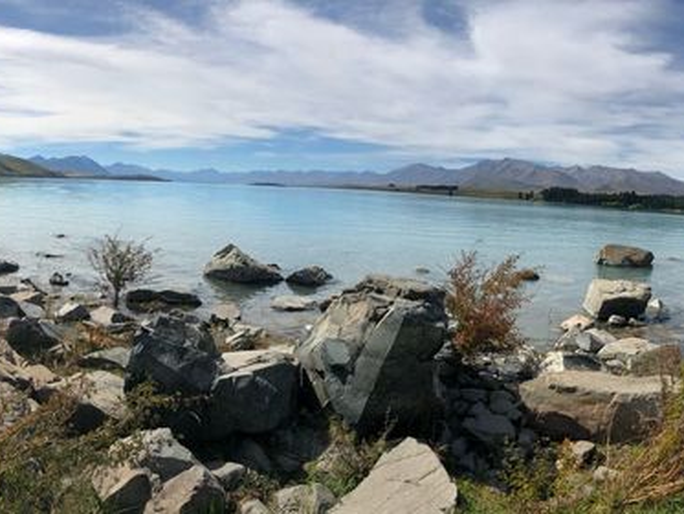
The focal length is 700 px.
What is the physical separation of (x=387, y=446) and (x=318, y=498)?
7.04ft

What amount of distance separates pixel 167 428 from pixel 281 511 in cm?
238

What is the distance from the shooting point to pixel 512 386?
1425 centimetres

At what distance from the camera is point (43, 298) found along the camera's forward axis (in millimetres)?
25322

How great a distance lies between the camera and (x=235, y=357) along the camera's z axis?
13.6 meters

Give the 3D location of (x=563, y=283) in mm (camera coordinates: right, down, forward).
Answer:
(12684, 1523, 39528)

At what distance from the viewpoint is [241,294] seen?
104 ft

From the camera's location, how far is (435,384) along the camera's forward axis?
12.0m

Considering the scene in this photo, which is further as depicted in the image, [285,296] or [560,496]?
[285,296]

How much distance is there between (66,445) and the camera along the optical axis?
8.56m

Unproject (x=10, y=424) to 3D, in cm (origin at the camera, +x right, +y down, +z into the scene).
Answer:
(-390, 198, 850)

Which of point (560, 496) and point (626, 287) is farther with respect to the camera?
point (626, 287)

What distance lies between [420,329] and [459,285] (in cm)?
487

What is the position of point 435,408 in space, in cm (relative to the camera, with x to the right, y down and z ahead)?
(160, 258, 1190)

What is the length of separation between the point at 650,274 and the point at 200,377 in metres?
42.6

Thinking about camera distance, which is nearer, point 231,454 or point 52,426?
point 52,426

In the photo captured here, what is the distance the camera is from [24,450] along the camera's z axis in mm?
7449

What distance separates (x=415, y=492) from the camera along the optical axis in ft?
29.3

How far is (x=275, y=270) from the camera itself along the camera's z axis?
37.9 metres

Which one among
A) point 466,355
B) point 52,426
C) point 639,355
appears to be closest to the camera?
point 52,426

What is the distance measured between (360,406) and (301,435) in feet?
3.68

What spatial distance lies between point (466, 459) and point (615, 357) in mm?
10611

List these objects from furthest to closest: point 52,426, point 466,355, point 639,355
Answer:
point 639,355
point 466,355
point 52,426
